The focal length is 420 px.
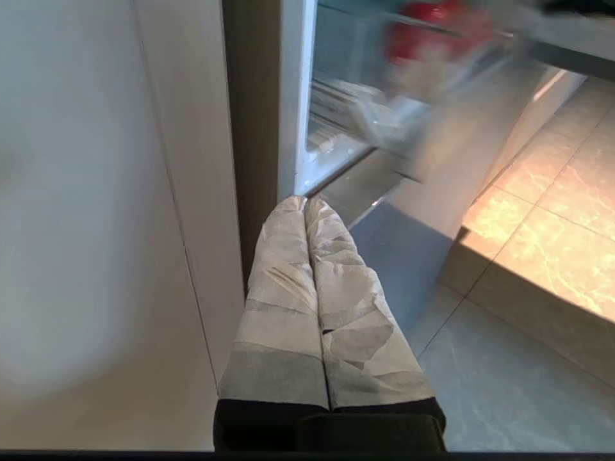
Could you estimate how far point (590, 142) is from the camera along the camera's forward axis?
193.3 cm

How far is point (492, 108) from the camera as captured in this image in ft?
2.191

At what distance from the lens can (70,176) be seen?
0.746ft

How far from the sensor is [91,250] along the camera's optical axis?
0.265 m

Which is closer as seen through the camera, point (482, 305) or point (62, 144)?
point (62, 144)

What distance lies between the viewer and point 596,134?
1.975 meters

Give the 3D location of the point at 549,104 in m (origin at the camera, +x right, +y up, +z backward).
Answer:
(0.906, 0.476, -1.656)

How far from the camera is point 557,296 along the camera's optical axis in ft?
4.464

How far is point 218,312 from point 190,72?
276 mm

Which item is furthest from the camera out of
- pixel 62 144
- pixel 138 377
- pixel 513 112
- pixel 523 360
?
pixel 523 360

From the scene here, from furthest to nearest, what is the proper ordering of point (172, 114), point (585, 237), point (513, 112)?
point (585, 237), point (513, 112), point (172, 114)

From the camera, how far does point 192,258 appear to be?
365mm

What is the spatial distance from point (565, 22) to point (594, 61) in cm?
7.2

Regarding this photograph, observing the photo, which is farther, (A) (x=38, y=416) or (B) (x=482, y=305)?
(B) (x=482, y=305)

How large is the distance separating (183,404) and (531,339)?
1094 millimetres

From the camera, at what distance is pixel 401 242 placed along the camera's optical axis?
631mm

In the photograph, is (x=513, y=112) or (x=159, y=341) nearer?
(x=159, y=341)

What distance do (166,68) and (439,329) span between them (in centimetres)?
116.8

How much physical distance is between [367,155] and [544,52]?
390 millimetres

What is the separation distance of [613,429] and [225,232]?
1.195m

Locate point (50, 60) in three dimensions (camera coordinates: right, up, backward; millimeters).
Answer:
(-125, 83, -192)

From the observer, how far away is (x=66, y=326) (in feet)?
0.912

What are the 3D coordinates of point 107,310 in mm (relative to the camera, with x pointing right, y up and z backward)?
(-153, -61, -303)
